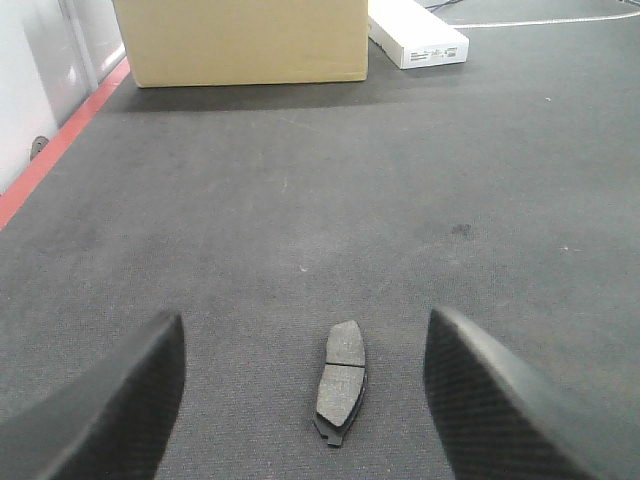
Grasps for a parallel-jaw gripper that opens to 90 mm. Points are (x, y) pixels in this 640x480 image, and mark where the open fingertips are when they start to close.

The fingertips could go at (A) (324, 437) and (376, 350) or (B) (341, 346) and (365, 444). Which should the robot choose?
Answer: A

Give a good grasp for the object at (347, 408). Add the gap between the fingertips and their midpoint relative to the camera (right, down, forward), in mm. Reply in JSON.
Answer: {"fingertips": [[311, 372], [379, 380]], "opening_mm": 55, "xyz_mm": [30, 128, 403]}

